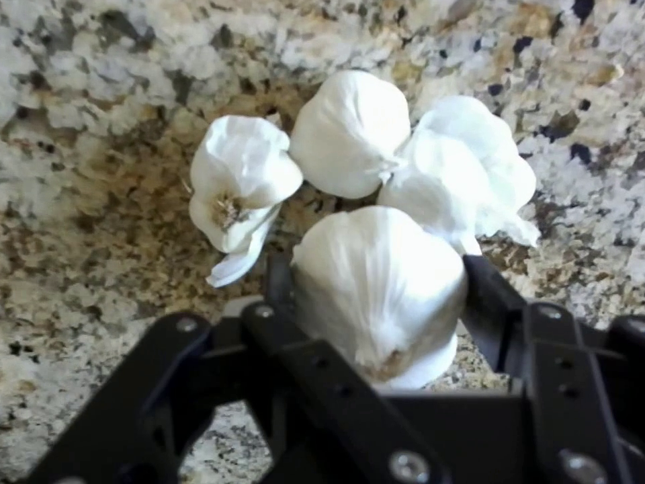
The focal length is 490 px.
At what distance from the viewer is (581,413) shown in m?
0.084

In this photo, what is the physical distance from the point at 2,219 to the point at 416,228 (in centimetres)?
18.0

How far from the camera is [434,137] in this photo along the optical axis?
19.0cm

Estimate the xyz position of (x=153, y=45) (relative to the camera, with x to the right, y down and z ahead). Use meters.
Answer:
(-0.067, -0.078, 0.191)

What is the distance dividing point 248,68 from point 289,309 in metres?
0.114

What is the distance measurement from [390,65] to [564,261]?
13.1cm

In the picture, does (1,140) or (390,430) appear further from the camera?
(1,140)

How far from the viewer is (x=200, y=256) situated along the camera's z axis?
0.750 feet

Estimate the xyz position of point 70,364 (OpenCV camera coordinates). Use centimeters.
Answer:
(-12.9, 6.3, 24.4)

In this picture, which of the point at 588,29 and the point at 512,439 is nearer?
the point at 512,439

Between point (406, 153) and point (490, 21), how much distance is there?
0.068 meters

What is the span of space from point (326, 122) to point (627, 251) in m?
0.172

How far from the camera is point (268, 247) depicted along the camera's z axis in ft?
0.758

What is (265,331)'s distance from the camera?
0.369ft

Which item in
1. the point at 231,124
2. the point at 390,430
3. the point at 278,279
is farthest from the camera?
the point at 231,124

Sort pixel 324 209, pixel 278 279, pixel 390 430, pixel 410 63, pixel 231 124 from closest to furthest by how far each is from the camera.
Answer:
pixel 390 430
pixel 278 279
pixel 231 124
pixel 410 63
pixel 324 209

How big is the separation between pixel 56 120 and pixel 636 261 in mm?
279

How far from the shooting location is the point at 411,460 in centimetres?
7.1

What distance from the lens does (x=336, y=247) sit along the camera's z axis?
0.151 metres

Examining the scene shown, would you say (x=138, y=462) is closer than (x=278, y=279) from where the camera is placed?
Yes

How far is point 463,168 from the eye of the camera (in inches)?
7.46

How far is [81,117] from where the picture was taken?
7.79 inches

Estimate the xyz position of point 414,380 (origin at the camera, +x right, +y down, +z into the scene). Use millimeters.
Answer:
(28, 43, 155)
